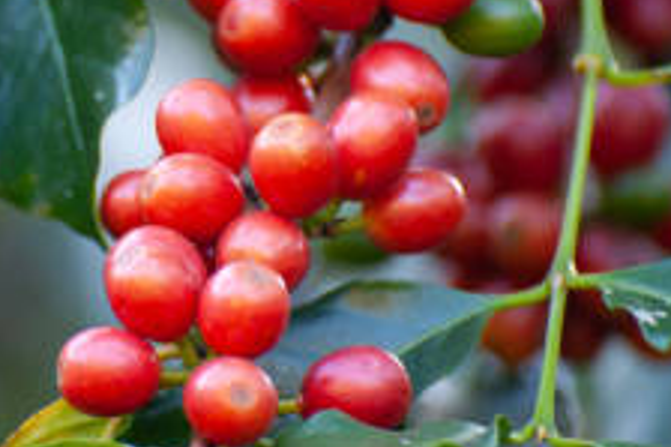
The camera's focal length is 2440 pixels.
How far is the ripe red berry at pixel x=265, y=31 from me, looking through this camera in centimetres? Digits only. 34.5
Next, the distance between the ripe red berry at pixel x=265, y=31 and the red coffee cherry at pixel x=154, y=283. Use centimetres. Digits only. 4.5
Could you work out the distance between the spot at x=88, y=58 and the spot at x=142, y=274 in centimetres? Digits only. 4.5
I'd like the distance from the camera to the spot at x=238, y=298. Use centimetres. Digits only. 31.6
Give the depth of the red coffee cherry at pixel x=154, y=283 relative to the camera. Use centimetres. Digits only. 32.0
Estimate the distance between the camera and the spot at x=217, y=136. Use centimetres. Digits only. 33.8
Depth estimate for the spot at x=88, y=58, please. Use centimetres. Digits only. 35.4
